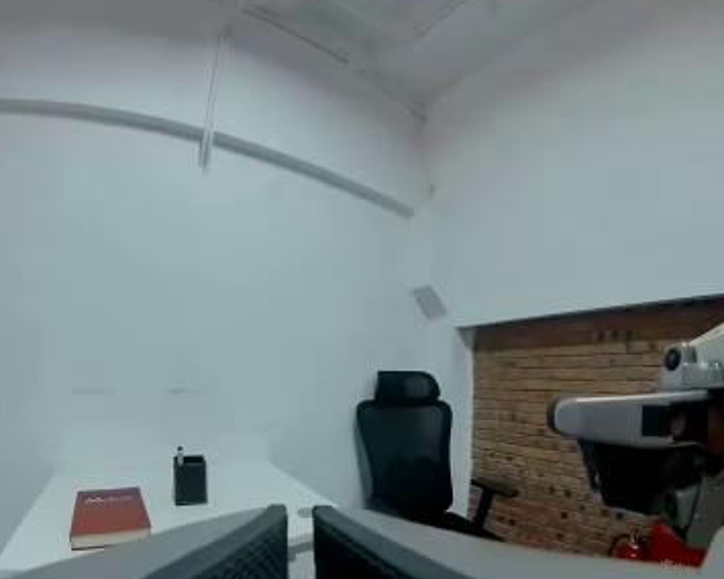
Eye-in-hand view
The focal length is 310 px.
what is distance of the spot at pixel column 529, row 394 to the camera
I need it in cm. It's roughly 149.9 cm from the lens.
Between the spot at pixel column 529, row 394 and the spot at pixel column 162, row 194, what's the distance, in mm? 1919 mm
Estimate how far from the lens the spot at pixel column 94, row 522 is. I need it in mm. The depth is 342 mm.
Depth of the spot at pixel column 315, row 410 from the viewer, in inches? I'd estimate 48.6 in.
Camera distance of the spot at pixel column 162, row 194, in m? The camera is 1.027 m from the spot at pixel column 162, row 194.
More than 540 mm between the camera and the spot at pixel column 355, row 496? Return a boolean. True
